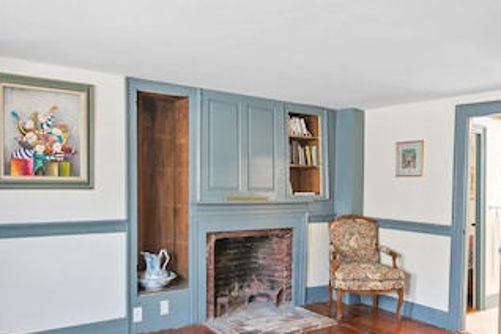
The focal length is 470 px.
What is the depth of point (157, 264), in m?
4.301
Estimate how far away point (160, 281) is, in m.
4.223
